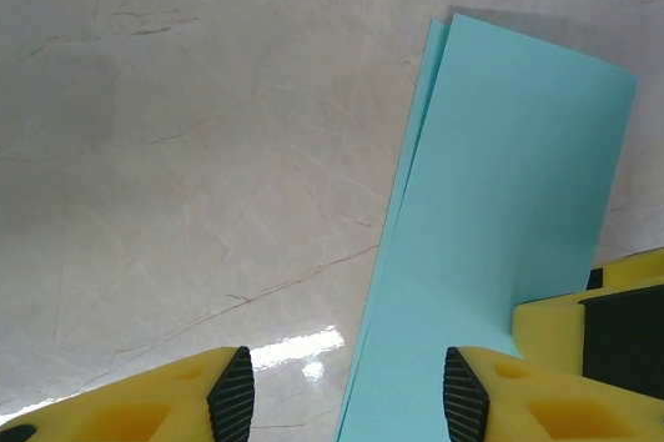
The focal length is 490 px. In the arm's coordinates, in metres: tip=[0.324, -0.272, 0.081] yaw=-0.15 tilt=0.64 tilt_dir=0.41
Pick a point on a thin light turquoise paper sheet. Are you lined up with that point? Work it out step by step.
Thin light turquoise paper sheet: at (496, 227)
Where the gripper would land, going straight down: (235, 283)
Gap right in the image ≈ 0.103 m
Gap up in the image ≈ 0.005 m
Image right, in the arm's axes = (cos(yaw), sin(yaw)) = (cos(-0.15), sin(-0.15)) = (0.989, -0.149)
Image up, in the arm's axes = (-sin(yaw), cos(yaw)) = (0.149, 0.989)
Move = gap right × image right + gap up × image up = 0.103 × (0.989, -0.149) + 0.005 × (0.149, 0.989) = (0.103, -0.010) m
New position = tip + move = (0.324, -0.272) + (0.103, -0.010) = (0.427, -0.282) m
Distance to move = √(0.103² + (-0.010)²) = 0.103 m
Lined up (within 0.02 m)? 0.103 ≥ 0.02, so no
